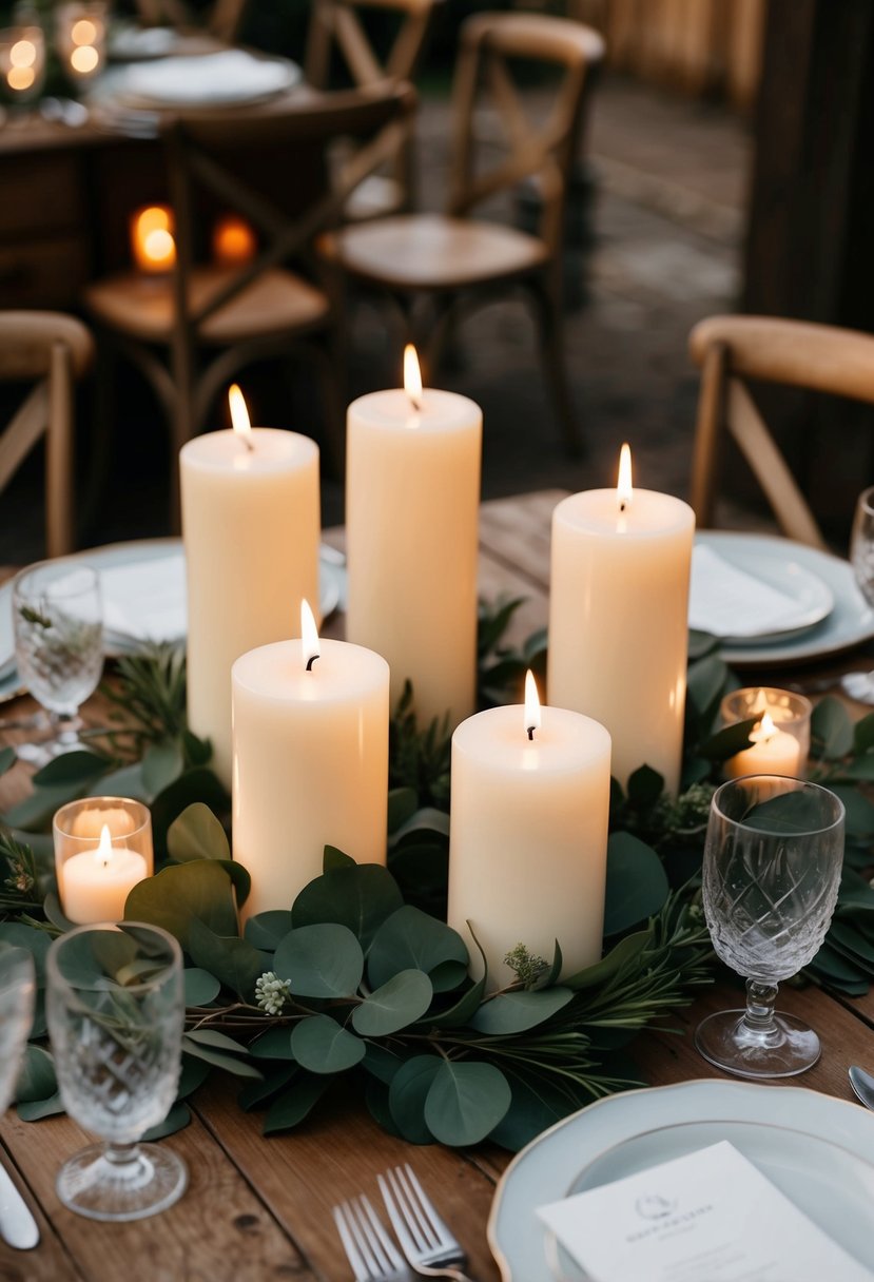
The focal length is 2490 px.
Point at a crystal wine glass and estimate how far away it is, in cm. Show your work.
Pixel: (766, 913)
Edges: (754, 1077), (779, 777)
Size in pixels = √((779 − 754)² + (1077 − 777)²) = 301 px
Actual size ≈ 14.3 cm
Distance from the camera = focal length × actual size ÷ size in pixels = 2490 × 14.3 ÷ 301 = 118.3 cm
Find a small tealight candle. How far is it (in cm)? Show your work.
Pixel: (100, 882)
Edges: (70, 919), (129, 850)
Size in pixels = √((129 − 70)² + (919 − 850)²) = 91 px
Actual size ≈ 4.5 cm
Distance from the camera = focal length × actual size ÷ size in pixels = 2490 × 4.5 ÷ 91 = 123.1 cm
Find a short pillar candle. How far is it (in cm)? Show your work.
Pixel: (528, 836)
Edges: (510, 979), (528, 705)
Size in pixels = √((528 − 510)² + (979 − 705)²) = 275 px
Actual size ≈ 13.0 cm
Distance from the camera = focal length × actual size ÷ size in pixels = 2490 × 13.0 ÷ 275 = 117.7 cm
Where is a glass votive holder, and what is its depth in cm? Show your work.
Pixel: (100, 856)
Edges: (84, 925), (114, 797)
Size in pixels = √((114 − 84)² + (925 − 797)²) = 131 px
Actual size ≈ 6.6 cm
Distance from the camera = focal length × actual size ÷ size in pixels = 2490 × 6.6 ÷ 131 = 125.5 cm
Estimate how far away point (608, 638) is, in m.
1.299
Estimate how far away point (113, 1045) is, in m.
1.065
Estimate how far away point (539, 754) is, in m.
1.174
